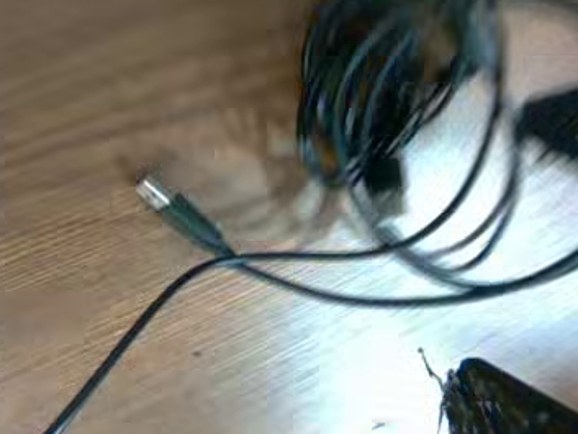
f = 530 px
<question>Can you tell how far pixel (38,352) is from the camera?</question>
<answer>20.0 cm</answer>
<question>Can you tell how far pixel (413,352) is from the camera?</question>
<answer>28.9 cm</answer>
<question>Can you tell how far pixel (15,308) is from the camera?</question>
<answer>19.3 cm</answer>
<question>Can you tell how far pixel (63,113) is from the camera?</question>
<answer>18.7 cm</answer>
